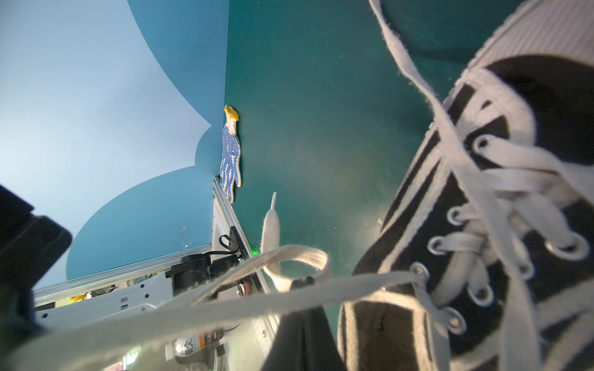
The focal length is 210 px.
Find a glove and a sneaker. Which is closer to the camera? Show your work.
Glove: pixel (230, 172), depth ≈ 51.7 cm
Sneaker: pixel (518, 106), depth ≈ 8.1 cm
Compare the depths: 8.1 < 51.7
Closer to the camera: sneaker
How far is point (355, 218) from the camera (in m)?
0.202
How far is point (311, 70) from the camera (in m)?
0.244
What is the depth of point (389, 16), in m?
0.162
